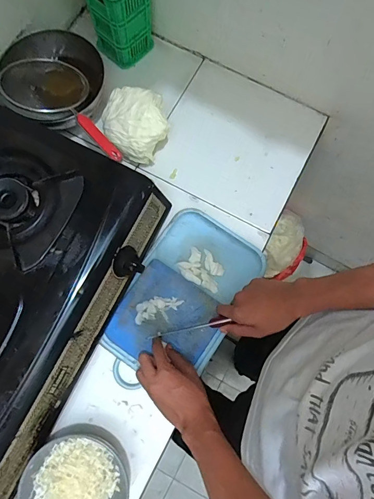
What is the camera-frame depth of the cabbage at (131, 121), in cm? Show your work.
Edges: (136, 87), (136, 164)
Physical size across the line of sight ≈ 15.0 cm
Size in pixels = 164 - 87 = 77 px
Focal length ≈ 350 px
Depth = focal length × physical size / size in pixels = 350 × 15.0 / 77 = 68.2 cm
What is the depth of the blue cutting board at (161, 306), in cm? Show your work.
Edges: (190, 282), (132, 364)
Physical size across the line of sight ≈ 18.1 cm
Size in pixels = √((190 - 132)² + (364 - 282)²) = 100 px
Depth = focal length × physical size / size in pixels = 350 × 18.1 / 100 = 63.4 cm
